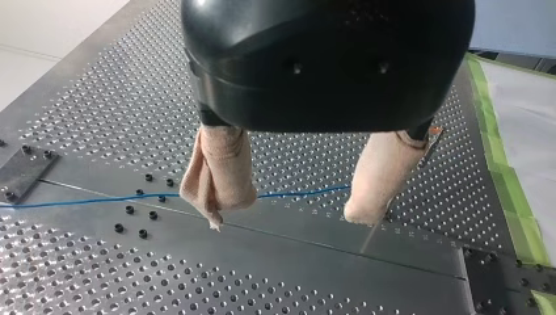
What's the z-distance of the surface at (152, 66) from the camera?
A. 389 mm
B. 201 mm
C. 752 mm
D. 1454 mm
C
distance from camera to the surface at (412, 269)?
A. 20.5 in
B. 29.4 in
A
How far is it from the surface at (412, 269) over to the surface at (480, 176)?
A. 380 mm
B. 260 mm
B
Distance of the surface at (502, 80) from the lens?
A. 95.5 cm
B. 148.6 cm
A
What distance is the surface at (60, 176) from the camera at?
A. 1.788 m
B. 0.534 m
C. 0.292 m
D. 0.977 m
B
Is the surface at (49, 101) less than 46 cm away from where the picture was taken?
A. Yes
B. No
B
